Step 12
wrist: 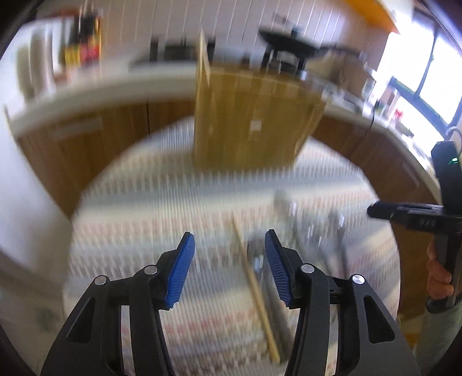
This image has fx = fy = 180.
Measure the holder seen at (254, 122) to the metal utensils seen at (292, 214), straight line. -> 14.6 cm
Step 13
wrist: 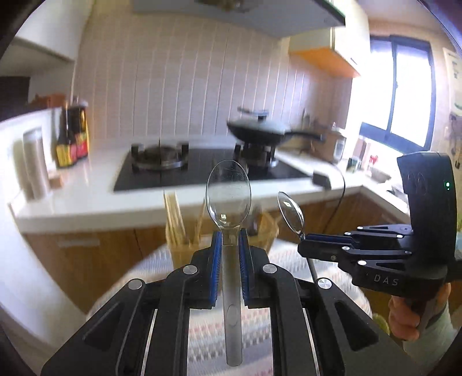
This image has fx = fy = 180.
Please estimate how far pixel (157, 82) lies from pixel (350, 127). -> 141.0 cm
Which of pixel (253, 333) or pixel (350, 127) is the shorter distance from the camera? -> pixel (253, 333)
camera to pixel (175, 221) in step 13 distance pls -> 28.6 cm
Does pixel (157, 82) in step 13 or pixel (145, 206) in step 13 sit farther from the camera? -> pixel (157, 82) in step 13
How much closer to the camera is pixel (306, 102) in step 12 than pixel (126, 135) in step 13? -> 56.0 cm
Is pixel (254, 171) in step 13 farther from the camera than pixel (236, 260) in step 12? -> yes
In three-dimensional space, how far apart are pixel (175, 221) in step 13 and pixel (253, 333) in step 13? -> 24.9 cm
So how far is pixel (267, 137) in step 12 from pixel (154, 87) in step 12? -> 23.2 cm
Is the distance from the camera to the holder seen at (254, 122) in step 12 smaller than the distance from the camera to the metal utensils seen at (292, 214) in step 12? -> yes
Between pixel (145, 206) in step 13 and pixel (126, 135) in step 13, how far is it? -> 61.8 cm
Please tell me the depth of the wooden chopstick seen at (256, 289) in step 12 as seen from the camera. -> 18.3 cm
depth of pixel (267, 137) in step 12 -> 24.2 cm
